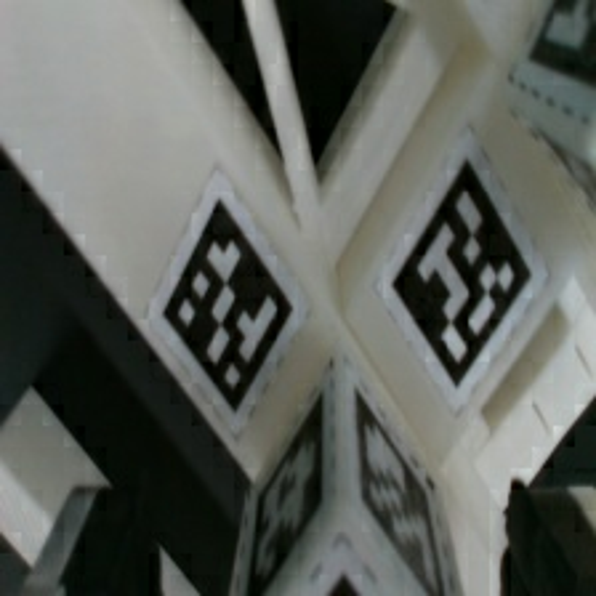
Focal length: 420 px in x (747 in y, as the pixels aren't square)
Q1. What is the true 3D distance from the surface at [570, 211] to the surface at [437, 86]?
A1. 2.8 cm

Q2. farther from camera: the surface at [411, 211] or the surface at [222, 485]?
A2. the surface at [222, 485]

Q3. Looking at this photo, what's the depth of the surface at [504, 192]?
A3. 8.1 cm

Q4. what's the real distance the surface at [129, 264] to the surface at [504, 192]
A4. 7.4 cm

Q5. Checking: how far is the surface at [129, 264] from my camera right now?
A5. 8.5 cm

Q6. Less than 20 cm from the camera: is that where the surface at [437, 86] is? Answer yes or no.
A6. yes

Q7. For this image, determine the depth of the surface at [570, 211].
A7. 8.1 cm

